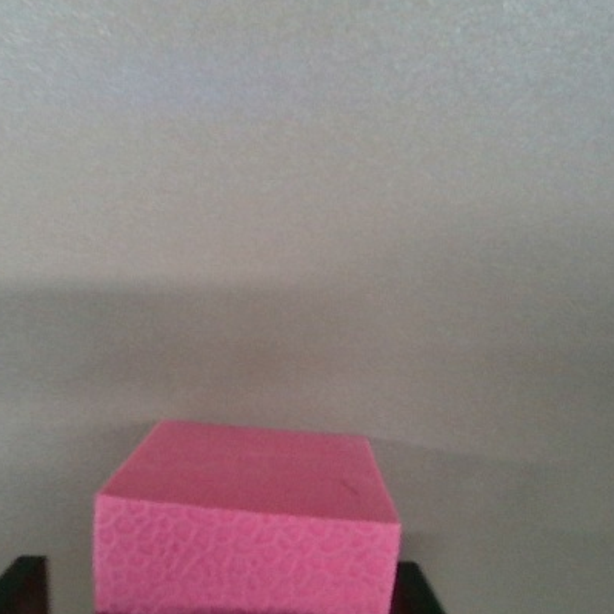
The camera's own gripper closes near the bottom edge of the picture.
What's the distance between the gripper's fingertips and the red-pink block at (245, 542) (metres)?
0.056
